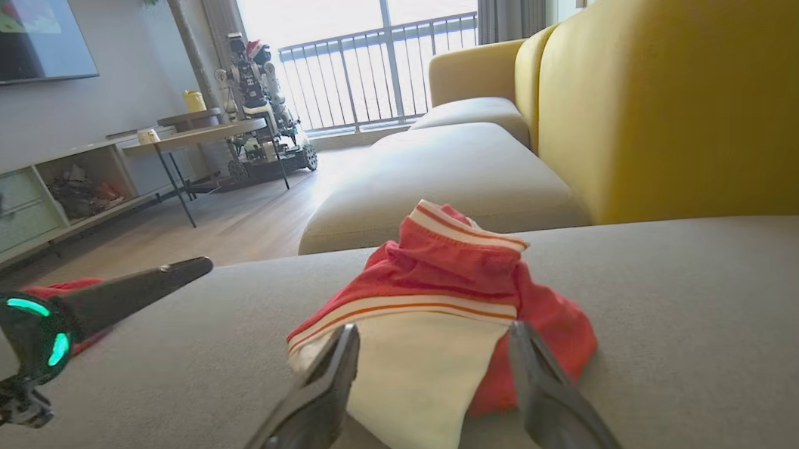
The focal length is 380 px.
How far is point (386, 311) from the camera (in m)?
0.24
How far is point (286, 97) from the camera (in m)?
2.72
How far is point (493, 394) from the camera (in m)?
0.21
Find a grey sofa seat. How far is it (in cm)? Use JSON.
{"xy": [737, 341], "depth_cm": 24.2}
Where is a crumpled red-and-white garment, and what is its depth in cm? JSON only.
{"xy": [457, 265], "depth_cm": 24.4}
